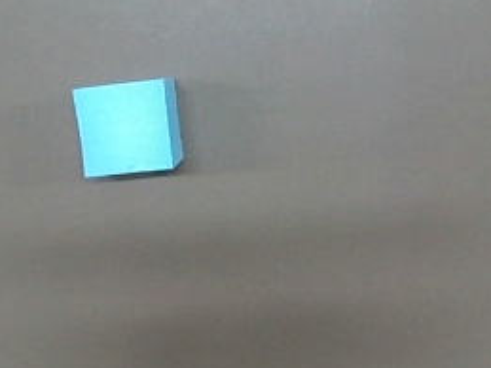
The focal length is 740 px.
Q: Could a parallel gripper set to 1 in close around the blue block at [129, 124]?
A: no
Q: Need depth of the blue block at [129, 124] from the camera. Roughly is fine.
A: The blue block at [129, 124] sits about 49 cm away.
